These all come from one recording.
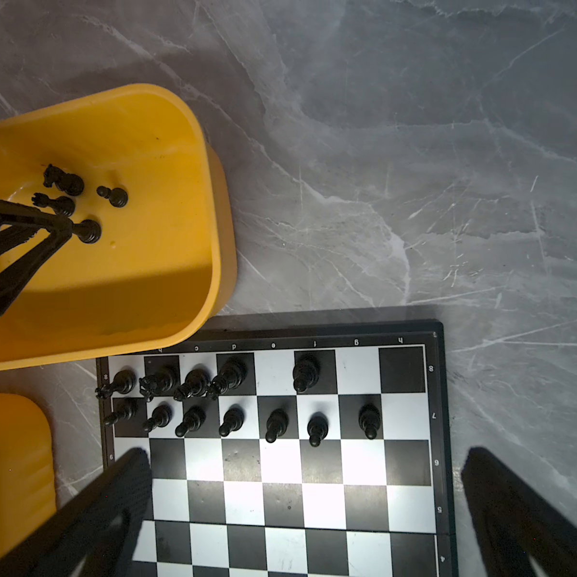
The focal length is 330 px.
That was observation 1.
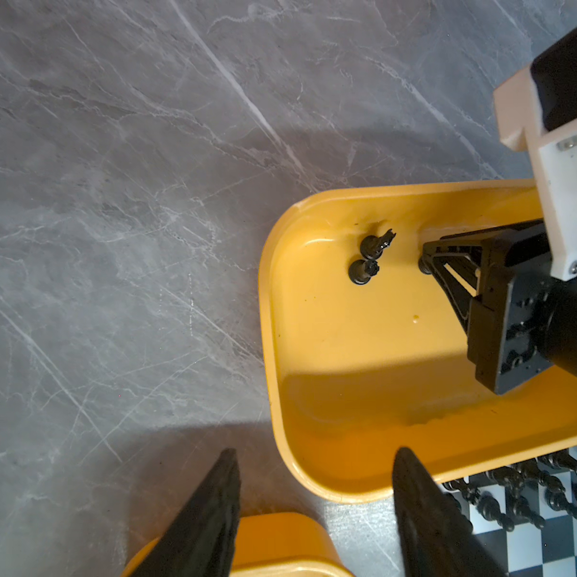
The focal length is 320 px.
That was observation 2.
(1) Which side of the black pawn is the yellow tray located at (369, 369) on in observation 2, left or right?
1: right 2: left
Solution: 2
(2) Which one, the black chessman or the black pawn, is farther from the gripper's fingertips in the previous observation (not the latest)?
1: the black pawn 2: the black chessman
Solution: 2
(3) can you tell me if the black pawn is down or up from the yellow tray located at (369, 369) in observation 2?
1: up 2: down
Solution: 2
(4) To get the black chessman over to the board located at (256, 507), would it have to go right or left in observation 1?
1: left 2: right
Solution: 2
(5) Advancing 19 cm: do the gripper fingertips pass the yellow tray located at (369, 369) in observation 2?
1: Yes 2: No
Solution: 1
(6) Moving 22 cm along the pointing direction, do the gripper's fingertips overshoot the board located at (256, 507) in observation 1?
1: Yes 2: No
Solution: 1
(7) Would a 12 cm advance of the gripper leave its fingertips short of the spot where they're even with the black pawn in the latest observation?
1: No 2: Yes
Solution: 1
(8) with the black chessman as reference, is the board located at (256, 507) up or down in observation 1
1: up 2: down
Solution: 2
